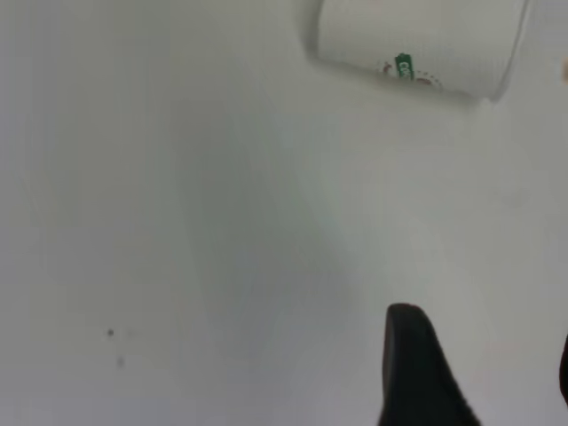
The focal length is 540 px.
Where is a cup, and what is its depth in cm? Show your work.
Location: (417, 45)
Edge pixels: (318, 49), (516, 49)
Span in pixels = 516 - 318 = 198 px
Physical span: about 13.0 cm
Depth = focal length * physical span / span in pixels = 540 * 13.0 / 198 = 35.5 cm
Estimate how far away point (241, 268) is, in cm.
40.3
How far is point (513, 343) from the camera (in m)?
0.394
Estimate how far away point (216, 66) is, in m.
0.411
